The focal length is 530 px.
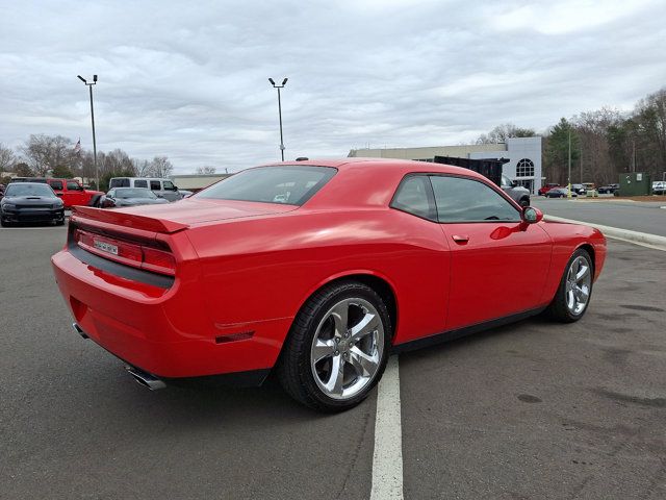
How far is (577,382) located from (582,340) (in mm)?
1079

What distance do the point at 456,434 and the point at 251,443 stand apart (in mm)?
1099

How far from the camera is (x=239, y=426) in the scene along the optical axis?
2.98m

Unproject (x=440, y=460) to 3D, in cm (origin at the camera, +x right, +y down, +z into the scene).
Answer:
(53, 103, 259)

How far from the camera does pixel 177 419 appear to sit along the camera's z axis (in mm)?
3084

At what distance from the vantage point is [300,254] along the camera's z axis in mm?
2857

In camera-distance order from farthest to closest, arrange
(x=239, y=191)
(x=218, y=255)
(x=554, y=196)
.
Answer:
1. (x=554, y=196)
2. (x=239, y=191)
3. (x=218, y=255)

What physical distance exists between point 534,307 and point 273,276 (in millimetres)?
2776

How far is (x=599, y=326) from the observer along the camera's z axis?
4961 mm

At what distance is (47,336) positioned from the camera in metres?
4.66

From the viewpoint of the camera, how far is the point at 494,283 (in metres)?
3.99

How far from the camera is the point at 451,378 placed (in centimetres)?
363

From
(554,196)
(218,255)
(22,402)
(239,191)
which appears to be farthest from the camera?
(554,196)

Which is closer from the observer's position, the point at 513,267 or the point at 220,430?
the point at 220,430

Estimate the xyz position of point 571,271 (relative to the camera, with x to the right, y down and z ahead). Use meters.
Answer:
(2.25, 0.20, 4.97)

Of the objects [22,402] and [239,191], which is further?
[239,191]

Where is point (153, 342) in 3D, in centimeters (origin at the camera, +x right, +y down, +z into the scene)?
(-87, 45, 256)

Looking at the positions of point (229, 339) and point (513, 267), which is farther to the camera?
point (513, 267)

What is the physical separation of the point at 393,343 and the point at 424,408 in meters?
0.47

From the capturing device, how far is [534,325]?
5.01m

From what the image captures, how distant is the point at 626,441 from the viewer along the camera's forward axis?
2797 millimetres

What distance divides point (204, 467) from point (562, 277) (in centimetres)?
362

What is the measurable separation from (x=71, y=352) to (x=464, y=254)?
3.18m
